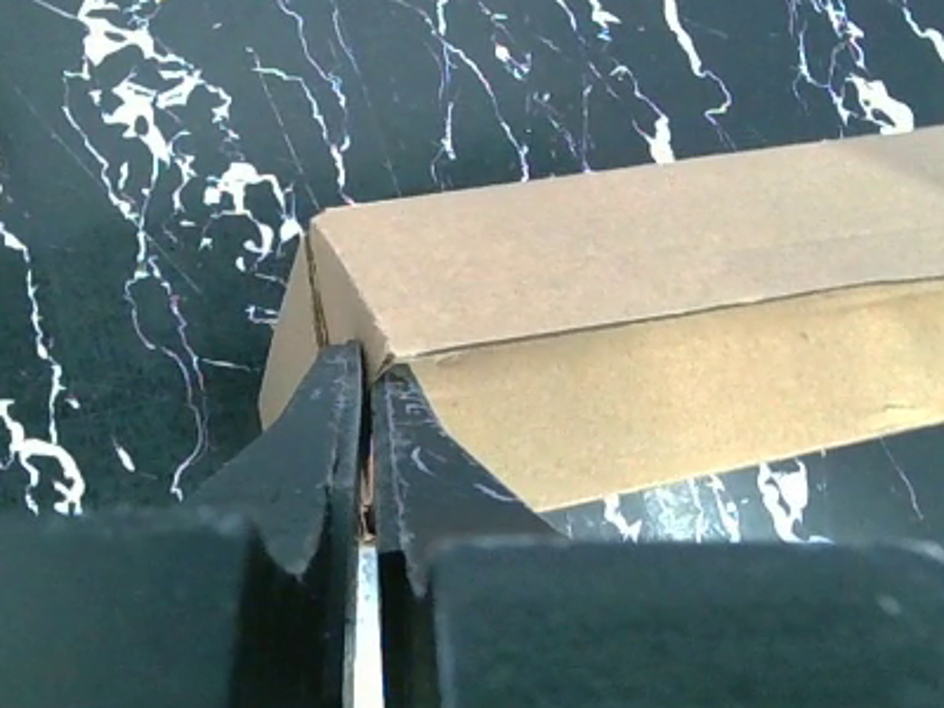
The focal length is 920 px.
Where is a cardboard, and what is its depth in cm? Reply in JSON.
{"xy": [652, 324], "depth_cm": 16.4}
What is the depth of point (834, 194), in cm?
18.5
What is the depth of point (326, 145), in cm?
38.6
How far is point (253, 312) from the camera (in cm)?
35.7
